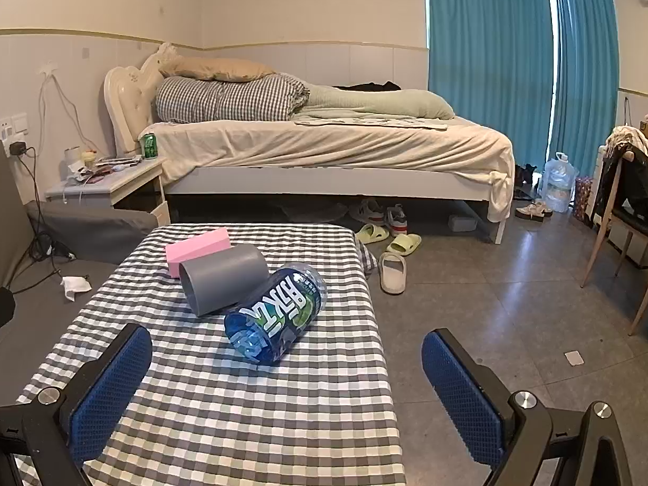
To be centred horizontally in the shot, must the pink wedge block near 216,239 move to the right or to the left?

Right

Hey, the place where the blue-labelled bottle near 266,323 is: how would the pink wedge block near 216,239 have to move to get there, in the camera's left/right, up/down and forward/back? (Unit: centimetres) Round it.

Right by 8 centimeters, down by 8 centimeters and back by 16 centimeters

